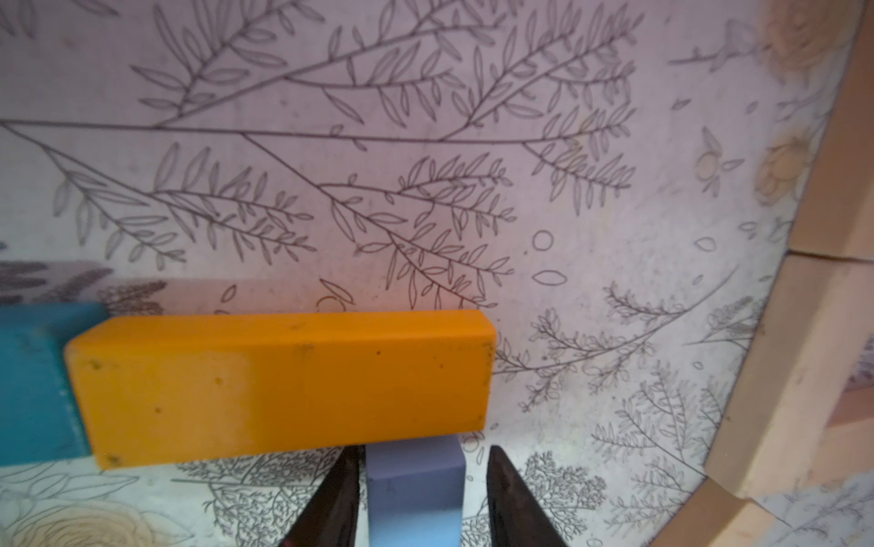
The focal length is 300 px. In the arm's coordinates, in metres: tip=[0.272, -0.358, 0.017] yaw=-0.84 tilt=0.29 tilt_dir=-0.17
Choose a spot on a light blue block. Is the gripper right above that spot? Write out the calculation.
Light blue block: at (413, 492)
Where the gripper would land: (425, 456)
Offset right in the image ≈ -0.007 m
Offset up in the image ≈ 0.006 m (as if seen from straight overhead; perspective puts the point's pixel below the landing spot)
Image right, in the arm's axes = (cos(yaw), sin(yaw)) = (cos(-0.84), sin(-0.84)) = (0.667, -0.745)
Image up, in the arm's axes = (-sin(yaw), cos(yaw)) = (0.745, 0.667)
Move = offset right × image right + offset up × image up = -0.007 × (0.667, -0.745) + 0.006 × (0.745, 0.667) = (0.000, 0.009) m
Goal = tip + move = (0.272, -0.358) + (0.000, 0.009) = (0.272, -0.349) m
Length of the move = √(0.000² + 0.009²) = 0.009 m
Lined up (within 0.02 m)? 0.009 < 0.02, so yes
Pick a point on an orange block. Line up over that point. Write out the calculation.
Orange block: at (283, 383)
Where the gripper would land: (425, 456)
Offset right in the image ≈ -0.035 m
Offset up in the image ≈ 0.036 m
Image right, in the arm's axes = (cos(yaw), sin(yaw)) = (cos(-0.84), sin(-0.84)) = (0.667, -0.745)
Image up, in the arm's axes = (-sin(yaw), cos(yaw)) = (0.745, 0.667)
Move = offset right × image right + offset up × image up = -0.035 × (0.667, -0.745) + 0.036 × (0.745, 0.667) = (0.003, 0.050) m
Goal = tip + move = (0.272, -0.358) + (0.003, 0.050) = (0.275, -0.308) m
Length of the move = √(0.003² + 0.050²) = 0.050 m
Lined up before the move (within 0.02 m)? 0.050 ≥ 0.02, so no
